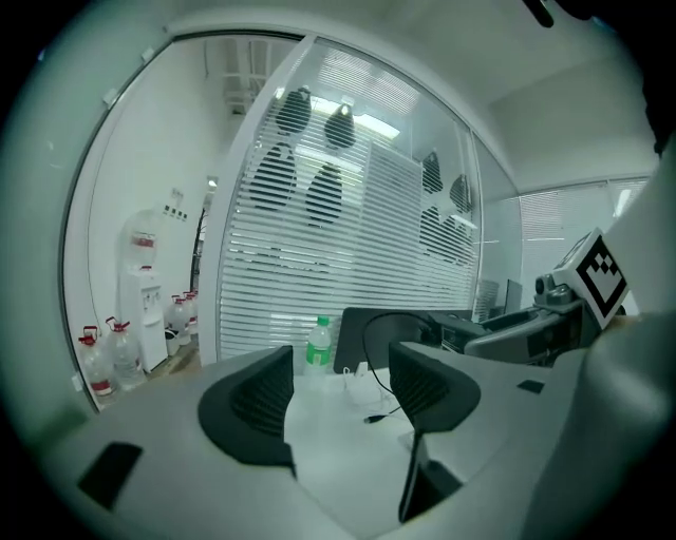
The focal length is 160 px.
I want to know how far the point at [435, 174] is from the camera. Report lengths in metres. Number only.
0.694
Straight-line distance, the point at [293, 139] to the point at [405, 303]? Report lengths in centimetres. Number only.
75.9
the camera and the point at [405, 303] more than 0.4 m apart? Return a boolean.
true
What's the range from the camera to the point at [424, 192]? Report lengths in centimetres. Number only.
66.9
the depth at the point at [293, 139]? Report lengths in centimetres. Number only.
46.1
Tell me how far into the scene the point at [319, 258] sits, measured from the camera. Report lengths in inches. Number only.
19.8
